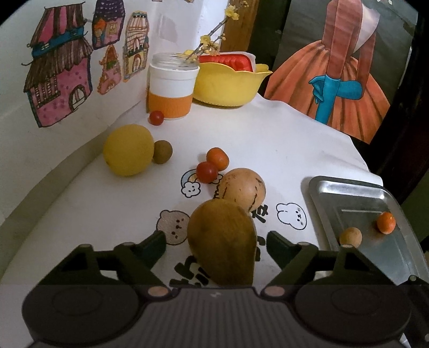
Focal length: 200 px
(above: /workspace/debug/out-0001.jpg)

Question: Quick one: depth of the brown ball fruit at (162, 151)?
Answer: 22.9 cm

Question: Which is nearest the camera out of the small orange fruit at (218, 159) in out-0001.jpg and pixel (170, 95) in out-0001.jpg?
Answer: the small orange fruit at (218, 159) in out-0001.jpg

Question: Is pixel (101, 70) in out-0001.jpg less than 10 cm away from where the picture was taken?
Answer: no

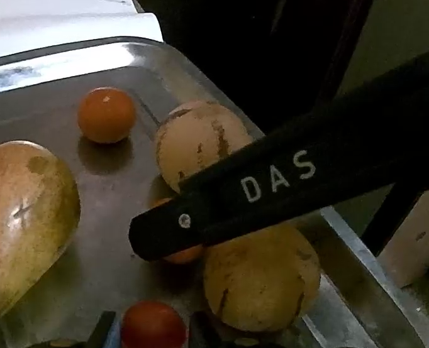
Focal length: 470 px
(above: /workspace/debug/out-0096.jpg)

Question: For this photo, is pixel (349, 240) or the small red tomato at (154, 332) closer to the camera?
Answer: the small red tomato at (154, 332)

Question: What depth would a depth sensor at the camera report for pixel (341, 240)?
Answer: 21.9 cm

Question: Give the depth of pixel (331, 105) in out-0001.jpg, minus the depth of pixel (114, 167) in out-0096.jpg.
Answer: 45.2 cm

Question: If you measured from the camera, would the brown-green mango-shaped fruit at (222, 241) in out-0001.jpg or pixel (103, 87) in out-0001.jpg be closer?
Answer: the brown-green mango-shaped fruit at (222, 241) in out-0001.jpg

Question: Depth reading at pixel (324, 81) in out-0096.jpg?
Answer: 92.7 cm

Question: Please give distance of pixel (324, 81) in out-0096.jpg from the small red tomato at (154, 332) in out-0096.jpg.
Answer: 84.4 cm

